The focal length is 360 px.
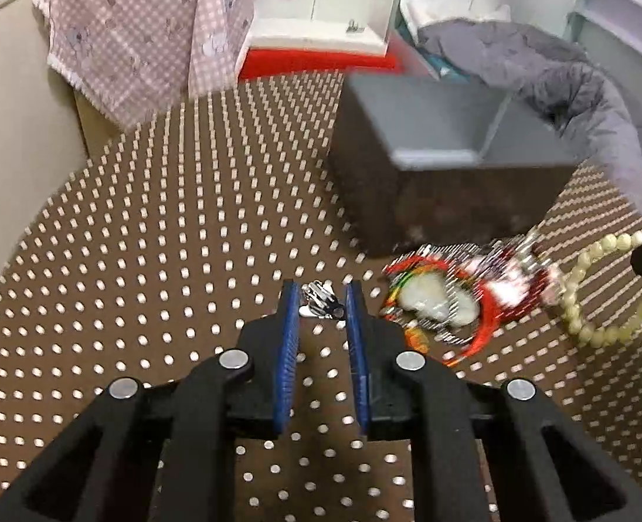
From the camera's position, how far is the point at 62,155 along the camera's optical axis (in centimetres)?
83.4

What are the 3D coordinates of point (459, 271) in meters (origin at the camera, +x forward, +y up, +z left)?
(0.188, -0.007, -0.075)

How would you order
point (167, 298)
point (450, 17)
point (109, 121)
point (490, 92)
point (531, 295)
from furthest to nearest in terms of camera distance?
point (450, 17), point (109, 121), point (490, 92), point (531, 295), point (167, 298)

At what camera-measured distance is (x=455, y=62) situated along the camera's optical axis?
1112 mm

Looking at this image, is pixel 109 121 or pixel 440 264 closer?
pixel 440 264

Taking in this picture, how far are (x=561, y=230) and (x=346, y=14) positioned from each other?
1577 millimetres

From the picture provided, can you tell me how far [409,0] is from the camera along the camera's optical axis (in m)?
1.262

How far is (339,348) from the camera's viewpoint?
168 millimetres

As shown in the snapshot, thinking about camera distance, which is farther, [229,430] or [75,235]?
[75,235]

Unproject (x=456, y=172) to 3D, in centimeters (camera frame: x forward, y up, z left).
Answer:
(16.1, 4.1, -6.5)

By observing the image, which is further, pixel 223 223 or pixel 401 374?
pixel 223 223

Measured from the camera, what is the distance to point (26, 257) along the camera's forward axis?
0.162m

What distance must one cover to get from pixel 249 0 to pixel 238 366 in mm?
1397

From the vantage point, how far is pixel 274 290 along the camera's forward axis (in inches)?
7.18

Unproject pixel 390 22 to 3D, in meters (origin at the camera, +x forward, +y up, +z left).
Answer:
(1.416, 1.108, -0.333)

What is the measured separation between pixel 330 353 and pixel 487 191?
0.118 metres

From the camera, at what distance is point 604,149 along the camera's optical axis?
65.8cm

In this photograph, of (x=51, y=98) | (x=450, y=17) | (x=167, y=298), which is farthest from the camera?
(x=450, y=17)

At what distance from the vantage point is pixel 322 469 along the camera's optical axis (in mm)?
132

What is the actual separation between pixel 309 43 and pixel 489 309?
1.344 metres

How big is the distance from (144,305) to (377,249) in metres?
0.127

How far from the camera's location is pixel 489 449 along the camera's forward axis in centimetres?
7.0

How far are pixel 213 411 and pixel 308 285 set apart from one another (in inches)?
4.79
